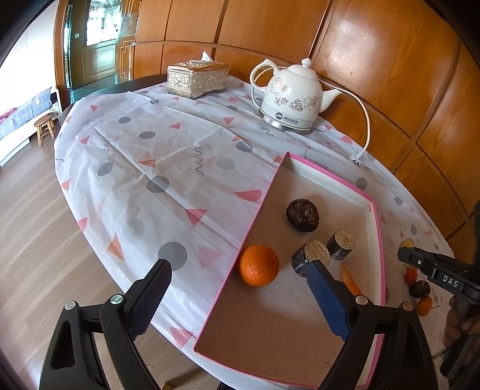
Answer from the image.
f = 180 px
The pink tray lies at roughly 28.0 centimetres from the camera.
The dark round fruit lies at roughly 21.1 centimetres from the camera.
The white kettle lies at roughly 35.0 centimetres from the camera.
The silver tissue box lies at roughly 39.9 centimetres from the camera.
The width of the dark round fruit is 4.5 centimetres.
